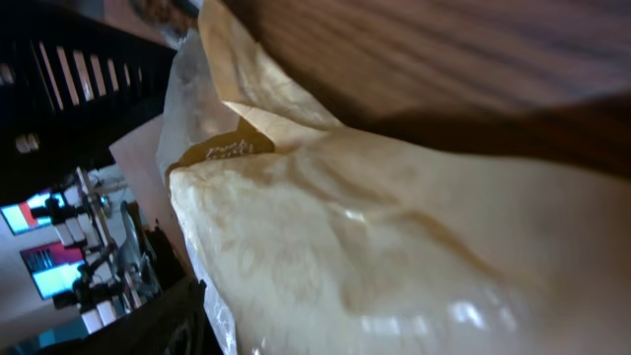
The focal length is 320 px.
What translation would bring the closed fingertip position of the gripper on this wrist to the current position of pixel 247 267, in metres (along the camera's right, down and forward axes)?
(-0.024, 0.000, 0.026)

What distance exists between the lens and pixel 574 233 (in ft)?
0.19

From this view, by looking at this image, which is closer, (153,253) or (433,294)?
(433,294)

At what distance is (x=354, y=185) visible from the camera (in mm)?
87

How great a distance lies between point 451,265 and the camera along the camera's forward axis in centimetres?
6.8

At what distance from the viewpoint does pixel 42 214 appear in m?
2.19

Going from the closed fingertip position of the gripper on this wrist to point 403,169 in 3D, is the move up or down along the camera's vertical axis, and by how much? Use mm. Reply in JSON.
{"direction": "up", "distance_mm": 37}

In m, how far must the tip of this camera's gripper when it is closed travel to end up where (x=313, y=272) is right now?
0.006

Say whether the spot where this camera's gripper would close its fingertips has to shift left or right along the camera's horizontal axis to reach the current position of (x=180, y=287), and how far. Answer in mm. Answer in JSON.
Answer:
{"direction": "left", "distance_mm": 34}

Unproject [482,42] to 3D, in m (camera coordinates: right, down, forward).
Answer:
(0.034, -0.027, 0.064)

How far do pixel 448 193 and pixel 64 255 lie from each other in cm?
339.6

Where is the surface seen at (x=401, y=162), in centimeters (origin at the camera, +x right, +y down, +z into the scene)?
(2.2, -0.3, 8.0)

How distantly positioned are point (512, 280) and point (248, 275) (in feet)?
0.29

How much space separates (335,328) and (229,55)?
9.8cm

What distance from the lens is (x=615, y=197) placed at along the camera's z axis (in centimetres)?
5.3

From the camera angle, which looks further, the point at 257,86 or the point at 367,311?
the point at 257,86

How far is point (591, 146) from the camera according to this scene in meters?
0.06

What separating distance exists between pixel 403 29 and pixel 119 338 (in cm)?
9.0

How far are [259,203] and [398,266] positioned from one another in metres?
0.05

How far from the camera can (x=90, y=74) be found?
0.11 meters

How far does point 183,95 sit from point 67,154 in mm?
46

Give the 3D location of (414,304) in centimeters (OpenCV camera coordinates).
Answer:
(2.4, 3.0, 7.4)

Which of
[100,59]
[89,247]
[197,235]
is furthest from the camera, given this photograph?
[89,247]

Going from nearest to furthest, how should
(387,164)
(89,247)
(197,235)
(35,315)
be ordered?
1. (387,164)
2. (197,235)
3. (89,247)
4. (35,315)

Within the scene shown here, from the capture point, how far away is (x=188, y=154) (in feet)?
0.44

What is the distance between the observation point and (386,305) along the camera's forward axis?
7.9cm

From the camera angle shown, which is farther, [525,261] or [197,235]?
[197,235]
